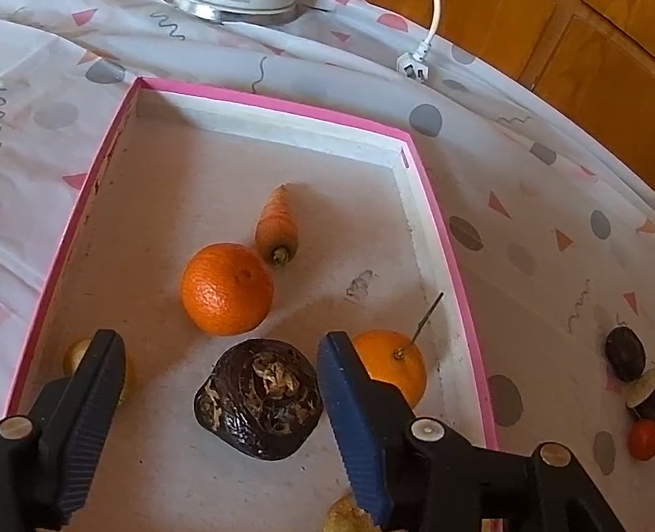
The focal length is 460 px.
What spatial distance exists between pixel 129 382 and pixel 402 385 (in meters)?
0.11

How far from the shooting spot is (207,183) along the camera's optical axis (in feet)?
0.82

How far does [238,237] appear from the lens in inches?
9.20

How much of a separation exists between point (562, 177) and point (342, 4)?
1.029 feet

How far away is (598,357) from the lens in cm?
29.8

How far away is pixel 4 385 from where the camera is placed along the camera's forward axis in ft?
0.48

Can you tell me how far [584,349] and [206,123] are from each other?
0.31m

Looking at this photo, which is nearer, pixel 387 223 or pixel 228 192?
pixel 228 192

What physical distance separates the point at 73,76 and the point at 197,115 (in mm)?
109

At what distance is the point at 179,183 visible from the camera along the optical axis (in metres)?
0.24

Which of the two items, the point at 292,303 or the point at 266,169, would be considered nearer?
the point at 292,303

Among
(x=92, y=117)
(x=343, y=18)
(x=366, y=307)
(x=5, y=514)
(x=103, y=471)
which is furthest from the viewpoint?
(x=343, y=18)

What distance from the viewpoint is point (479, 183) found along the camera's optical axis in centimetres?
35.7

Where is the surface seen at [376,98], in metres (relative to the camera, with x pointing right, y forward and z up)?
(0.045, 0.358, 0.136)

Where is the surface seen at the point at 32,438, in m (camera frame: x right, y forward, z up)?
(-0.050, 0.064, -0.033)

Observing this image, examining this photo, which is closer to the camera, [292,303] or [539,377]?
[292,303]

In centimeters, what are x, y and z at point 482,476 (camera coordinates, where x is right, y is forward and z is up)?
(3.0, 7.4, -3.8)

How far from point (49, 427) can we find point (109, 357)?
1.08 inches

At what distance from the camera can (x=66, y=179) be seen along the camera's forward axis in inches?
8.60

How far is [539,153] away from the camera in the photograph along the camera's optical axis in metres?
0.41

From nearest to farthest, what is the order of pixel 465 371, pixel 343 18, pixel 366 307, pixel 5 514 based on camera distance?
1. pixel 5 514
2. pixel 465 371
3. pixel 366 307
4. pixel 343 18

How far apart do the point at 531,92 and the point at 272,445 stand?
1.645ft

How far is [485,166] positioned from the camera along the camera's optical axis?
378 mm
